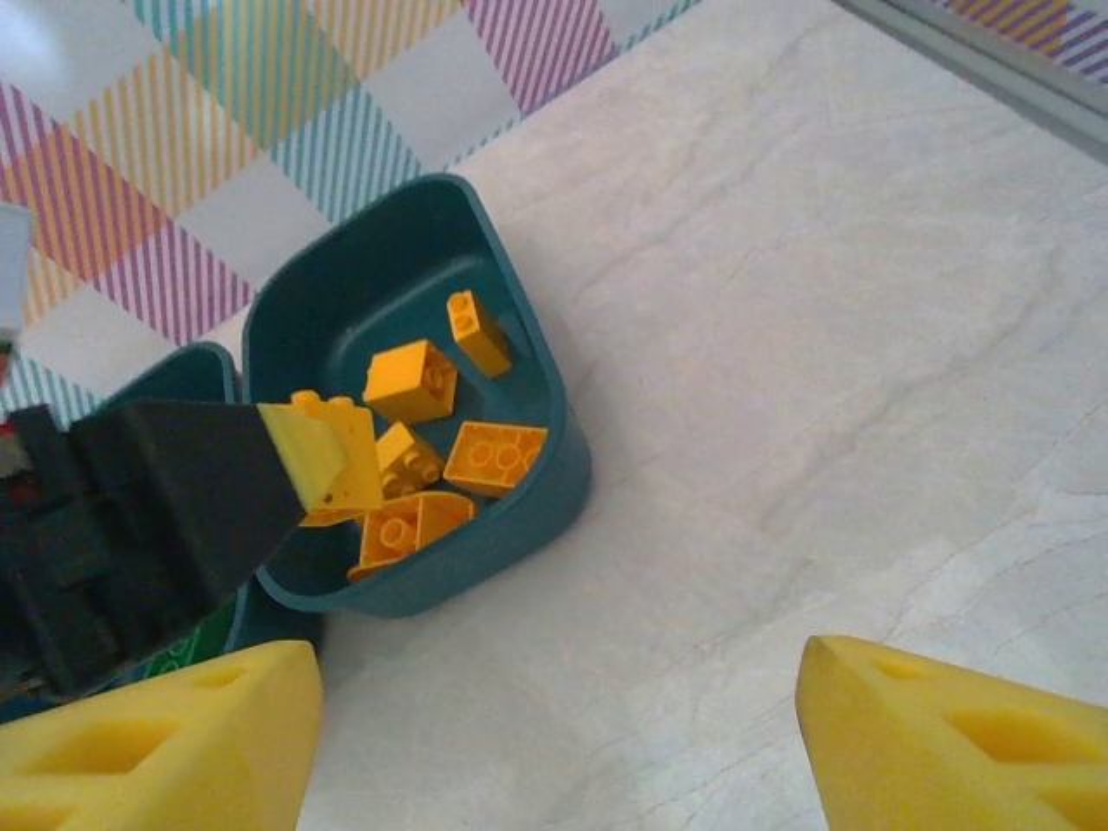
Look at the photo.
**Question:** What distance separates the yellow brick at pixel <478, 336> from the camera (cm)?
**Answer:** ~35.8 cm

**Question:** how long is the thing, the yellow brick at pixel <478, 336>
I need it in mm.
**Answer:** ~50 mm

